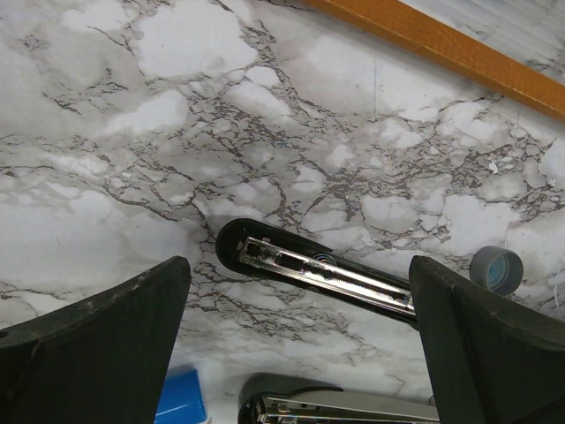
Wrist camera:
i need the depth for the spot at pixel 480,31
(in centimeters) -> 23.2 centimeters
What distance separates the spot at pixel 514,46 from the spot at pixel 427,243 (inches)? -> 5.6 inches
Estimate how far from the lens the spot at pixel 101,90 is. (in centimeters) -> 19.4 centimeters
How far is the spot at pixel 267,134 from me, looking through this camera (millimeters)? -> 213 millimeters
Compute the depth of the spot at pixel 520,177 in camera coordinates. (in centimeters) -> 25.3 centimeters
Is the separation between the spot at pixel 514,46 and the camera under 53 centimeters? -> yes
